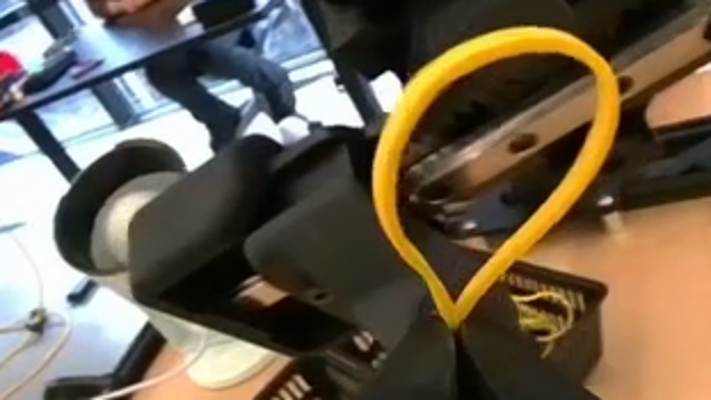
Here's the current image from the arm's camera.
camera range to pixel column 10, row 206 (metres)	4.18
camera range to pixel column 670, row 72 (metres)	0.14
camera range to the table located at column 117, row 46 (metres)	2.40
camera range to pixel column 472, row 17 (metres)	0.14
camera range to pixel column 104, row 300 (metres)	2.88
